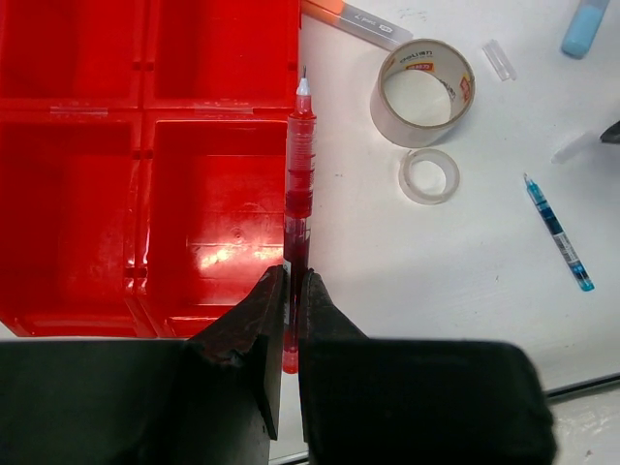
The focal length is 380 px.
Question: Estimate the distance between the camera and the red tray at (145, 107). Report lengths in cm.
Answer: Around 28.8 centimeters.

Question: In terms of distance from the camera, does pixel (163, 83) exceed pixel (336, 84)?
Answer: No.

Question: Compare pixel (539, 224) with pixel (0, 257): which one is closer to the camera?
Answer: Pretty sure it's pixel (0, 257).

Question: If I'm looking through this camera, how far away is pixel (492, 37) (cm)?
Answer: It's roughly 37.7 centimeters from the lens.

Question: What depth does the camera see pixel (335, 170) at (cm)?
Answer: 36.4 centimeters from the camera.

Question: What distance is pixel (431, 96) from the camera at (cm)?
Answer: 37.1 centimeters.

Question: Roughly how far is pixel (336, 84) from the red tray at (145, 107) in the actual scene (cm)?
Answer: 18.0 centimeters

